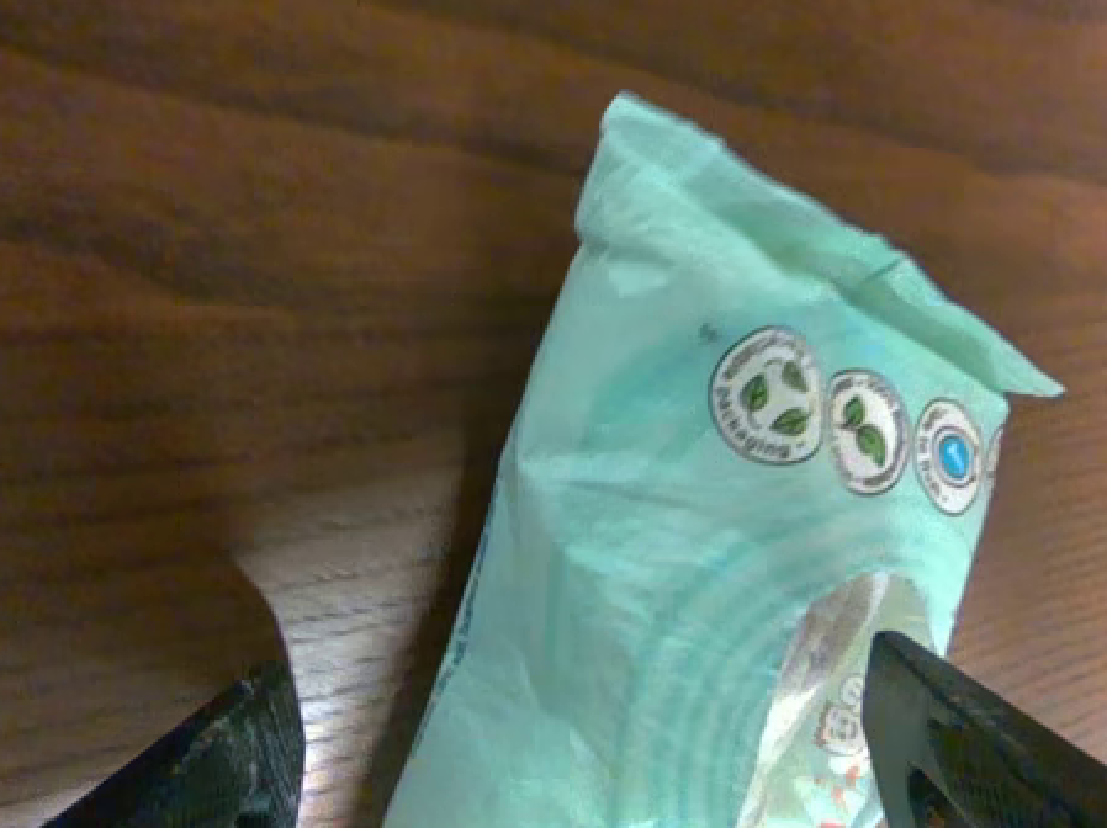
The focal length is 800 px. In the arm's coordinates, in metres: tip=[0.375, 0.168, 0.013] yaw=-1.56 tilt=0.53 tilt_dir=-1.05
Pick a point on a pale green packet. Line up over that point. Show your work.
Pale green packet: at (748, 469)
Where the gripper would land: (560, 723)
Error right in the picture ≈ 0.013 m
Error up in the picture ≈ 0.033 m
Picture right, in the arm's axes = (cos(yaw), sin(yaw)) = (cos(-1.56), sin(-1.56)) = (0.011, -1.000)
Picture up, in the arm's axes = (-sin(yaw), cos(yaw)) = (1.000, 0.011)
Move = error right × picture right + error up × picture up = 0.013 × (0.011, -1.000) + 0.033 × (1.000, 0.011) = (0.033, -0.013) m
New position = tip + move = (0.375, 0.168) + (0.033, -0.013) = (0.408, 0.155) m
Length of the move = √(0.033² + (-0.013)²) = 0.035 m
Lined up before the move (within 0.02 m)? 0.035 ≥ 0.02, so no
